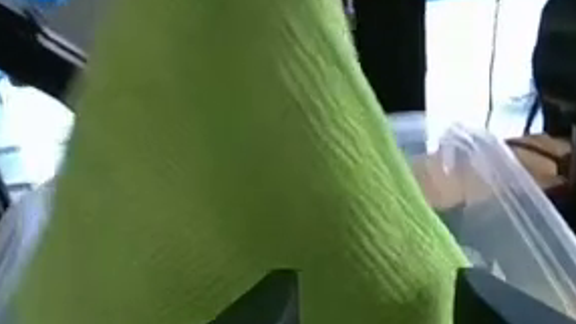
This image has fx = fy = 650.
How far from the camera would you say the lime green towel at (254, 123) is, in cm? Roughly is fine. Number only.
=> 12
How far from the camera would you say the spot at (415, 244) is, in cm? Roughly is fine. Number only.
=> 11
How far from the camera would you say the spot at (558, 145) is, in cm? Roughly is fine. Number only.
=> 41
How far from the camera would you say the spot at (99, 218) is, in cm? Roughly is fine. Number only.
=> 15
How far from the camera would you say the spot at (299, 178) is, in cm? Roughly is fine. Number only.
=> 12
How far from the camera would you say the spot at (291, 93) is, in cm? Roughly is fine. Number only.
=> 11
